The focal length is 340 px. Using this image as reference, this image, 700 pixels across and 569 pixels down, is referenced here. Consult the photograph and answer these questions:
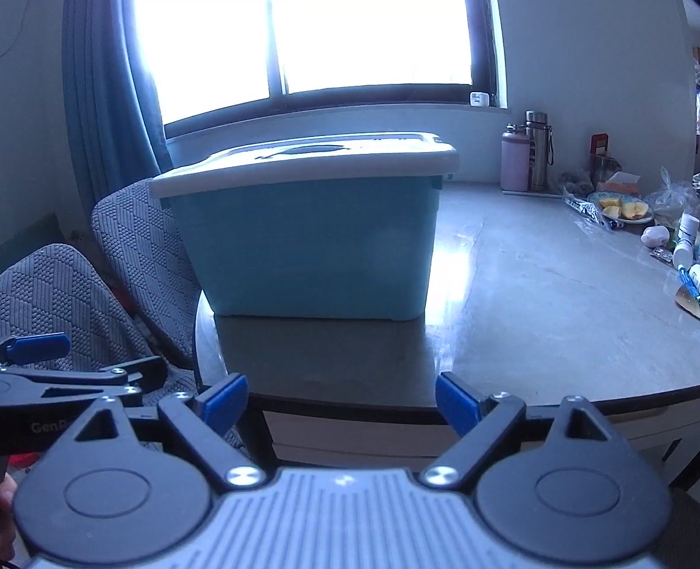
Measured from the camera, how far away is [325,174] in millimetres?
275

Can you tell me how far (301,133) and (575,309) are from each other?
36.68 inches

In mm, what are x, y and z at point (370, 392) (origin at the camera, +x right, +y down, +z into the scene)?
(19, 96, 290)

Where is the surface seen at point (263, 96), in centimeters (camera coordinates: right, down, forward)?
(-31.1, -68.8, 106.9)

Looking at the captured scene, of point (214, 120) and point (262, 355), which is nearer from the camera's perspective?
point (262, 355)

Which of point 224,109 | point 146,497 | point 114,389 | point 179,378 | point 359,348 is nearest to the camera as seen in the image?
point 146,497

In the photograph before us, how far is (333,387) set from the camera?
0.299 metres

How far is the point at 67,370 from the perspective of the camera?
0.520 metres

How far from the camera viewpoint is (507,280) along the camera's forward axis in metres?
0.440

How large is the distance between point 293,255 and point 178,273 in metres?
0.745

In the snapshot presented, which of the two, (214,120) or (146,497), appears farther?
(214,120)

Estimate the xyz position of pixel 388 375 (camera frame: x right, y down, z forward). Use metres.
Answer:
(0.036, 0.084, 0.306)

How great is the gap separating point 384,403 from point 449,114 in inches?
35.98

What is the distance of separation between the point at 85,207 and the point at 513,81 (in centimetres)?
156.6

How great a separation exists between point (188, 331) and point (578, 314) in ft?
2.953

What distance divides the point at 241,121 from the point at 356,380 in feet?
3.335

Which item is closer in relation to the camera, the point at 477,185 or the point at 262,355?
the point at 262,355

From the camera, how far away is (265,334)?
0.374 meters

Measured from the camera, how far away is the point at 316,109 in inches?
41.70

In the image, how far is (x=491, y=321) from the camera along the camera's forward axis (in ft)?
1.189

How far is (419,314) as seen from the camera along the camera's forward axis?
1.238 ft

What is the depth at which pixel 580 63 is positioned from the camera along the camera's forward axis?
69.4 centimetres

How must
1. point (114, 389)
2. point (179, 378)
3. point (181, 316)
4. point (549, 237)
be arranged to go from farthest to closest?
point (181, 316)
point (179, 378)
point (549, 237)
point (114, 389)
